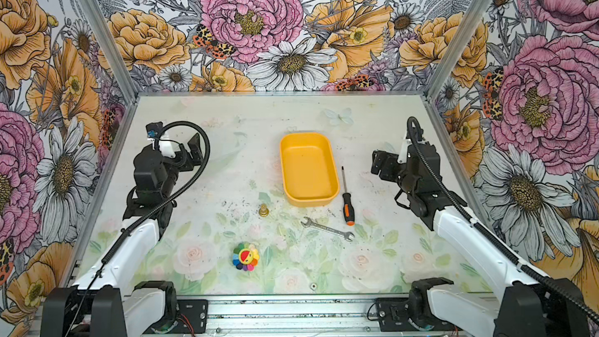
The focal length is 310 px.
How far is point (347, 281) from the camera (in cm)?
80.9
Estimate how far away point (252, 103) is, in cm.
122.4
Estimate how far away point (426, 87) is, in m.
1.270
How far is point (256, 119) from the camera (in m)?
1.155
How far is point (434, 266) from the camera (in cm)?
83.5
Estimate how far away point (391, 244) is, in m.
0.872
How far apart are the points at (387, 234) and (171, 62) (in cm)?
92.9
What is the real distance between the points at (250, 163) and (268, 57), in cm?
39.3
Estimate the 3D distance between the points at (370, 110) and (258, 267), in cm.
70.8
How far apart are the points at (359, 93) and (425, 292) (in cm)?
79.0
